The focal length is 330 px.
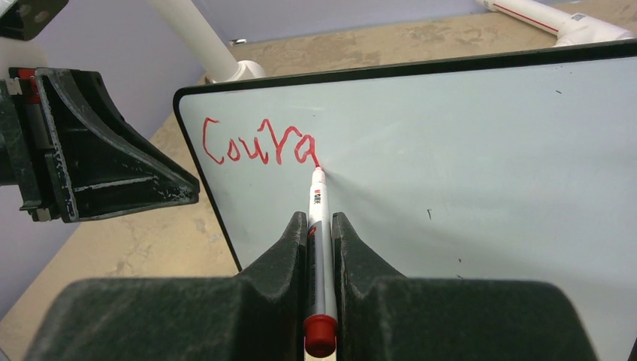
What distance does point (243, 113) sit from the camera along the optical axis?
21.9 centimetres

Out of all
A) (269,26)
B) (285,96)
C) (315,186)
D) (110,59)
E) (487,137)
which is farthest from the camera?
(269,26)

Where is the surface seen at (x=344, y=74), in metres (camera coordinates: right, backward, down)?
(0.011, -0.178, -0.060)

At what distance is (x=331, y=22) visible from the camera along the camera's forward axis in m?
0.668

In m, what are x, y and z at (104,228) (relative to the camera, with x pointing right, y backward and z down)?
(-0.373, -0.547, 0.073)

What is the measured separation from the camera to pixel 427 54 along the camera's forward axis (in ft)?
1.605

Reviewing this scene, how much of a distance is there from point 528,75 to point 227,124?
181 mm

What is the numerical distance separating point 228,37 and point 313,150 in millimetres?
759

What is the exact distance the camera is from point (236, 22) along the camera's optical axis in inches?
30.60

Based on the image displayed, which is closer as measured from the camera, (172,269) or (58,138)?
(58,138)

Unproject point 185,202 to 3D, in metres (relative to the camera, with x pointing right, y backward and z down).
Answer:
(-0.109, -0.255, 0.014)

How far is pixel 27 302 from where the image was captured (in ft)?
1.677

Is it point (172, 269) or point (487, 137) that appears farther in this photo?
point (172, 269)

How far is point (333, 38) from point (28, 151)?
539 millimetres

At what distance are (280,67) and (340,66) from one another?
0.140m

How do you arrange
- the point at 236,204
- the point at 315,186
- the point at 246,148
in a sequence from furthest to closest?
the point at 236,204, the point at 246,148, the point at 315,186

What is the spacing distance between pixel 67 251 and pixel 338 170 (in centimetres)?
58.2

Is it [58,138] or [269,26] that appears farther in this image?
[269,26]

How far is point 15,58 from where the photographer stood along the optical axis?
0.647ft

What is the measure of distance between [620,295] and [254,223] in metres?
0.233

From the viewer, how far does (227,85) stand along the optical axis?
21.3 cm

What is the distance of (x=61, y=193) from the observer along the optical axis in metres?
0.210

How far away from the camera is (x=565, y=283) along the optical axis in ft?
0.562
